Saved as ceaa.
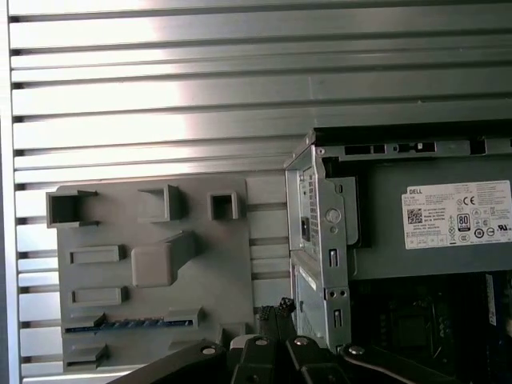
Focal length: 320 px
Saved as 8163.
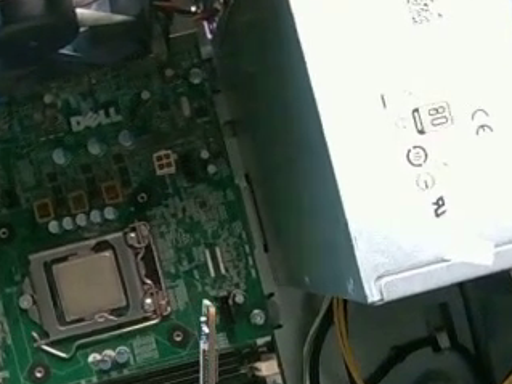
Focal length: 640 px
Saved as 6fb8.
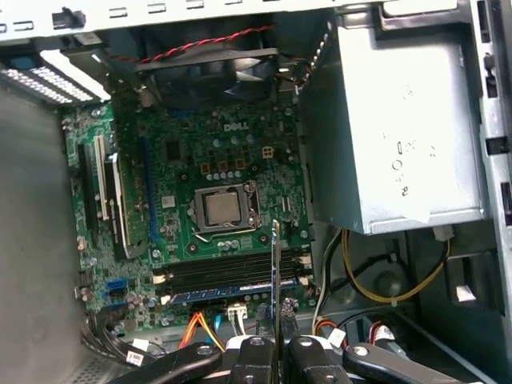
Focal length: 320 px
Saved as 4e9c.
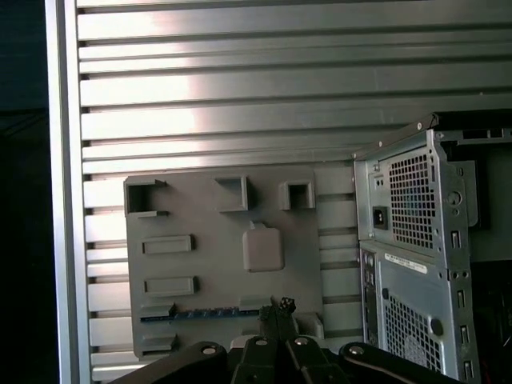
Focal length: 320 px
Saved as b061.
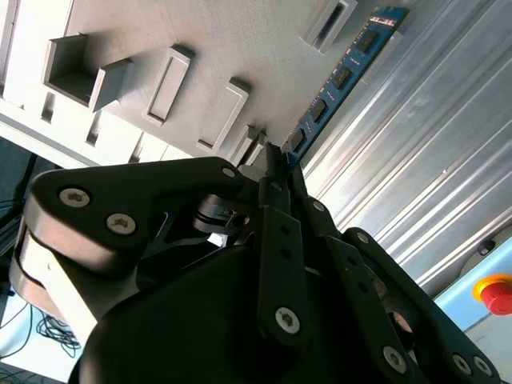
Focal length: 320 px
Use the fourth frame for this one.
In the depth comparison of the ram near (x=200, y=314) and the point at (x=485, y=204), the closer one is the point at (x=485, y=204).
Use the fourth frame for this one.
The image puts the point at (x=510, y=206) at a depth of 21.6cm.
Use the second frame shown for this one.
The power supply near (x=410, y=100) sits 20.8cm from the camera.
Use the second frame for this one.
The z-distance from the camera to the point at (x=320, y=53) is 20.5cm.
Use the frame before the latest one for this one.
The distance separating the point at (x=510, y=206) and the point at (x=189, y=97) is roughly 32.3cm.
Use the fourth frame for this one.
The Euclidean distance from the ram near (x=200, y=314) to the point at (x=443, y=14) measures 45.5cm.
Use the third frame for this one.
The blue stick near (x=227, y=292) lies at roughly 30.7cm from the camera.
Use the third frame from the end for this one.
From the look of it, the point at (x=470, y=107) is 19.8cm from the camera.
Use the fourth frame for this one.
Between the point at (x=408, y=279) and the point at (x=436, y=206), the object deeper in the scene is the point at (x=408, y=279).
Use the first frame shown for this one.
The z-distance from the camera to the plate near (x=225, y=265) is 36.2cm.
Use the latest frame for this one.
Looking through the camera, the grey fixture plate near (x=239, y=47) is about 22.6cm away.
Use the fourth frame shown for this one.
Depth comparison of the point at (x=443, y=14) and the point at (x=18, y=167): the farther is the point at (x=18, y=167).
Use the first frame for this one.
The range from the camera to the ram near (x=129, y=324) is 34.7cm.
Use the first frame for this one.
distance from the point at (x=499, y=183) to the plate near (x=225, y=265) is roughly 26.5cm
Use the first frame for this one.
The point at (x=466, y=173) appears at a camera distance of 21.6cm.
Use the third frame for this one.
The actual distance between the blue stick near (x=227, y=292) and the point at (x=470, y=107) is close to 24.7cm.
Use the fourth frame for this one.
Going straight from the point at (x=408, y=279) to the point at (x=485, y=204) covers 8.1cm.
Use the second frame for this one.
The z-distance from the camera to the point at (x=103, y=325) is 31.7cm.
